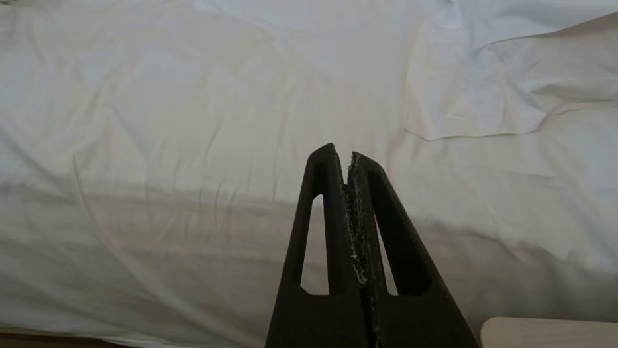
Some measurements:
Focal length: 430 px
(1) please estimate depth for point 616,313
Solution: The depth is 0.337 m.
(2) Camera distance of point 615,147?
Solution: It's 0.354 m away.
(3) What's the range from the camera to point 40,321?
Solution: Somewhere near 0.466 m.
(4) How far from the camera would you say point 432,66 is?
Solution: I'd say 0.426 m.
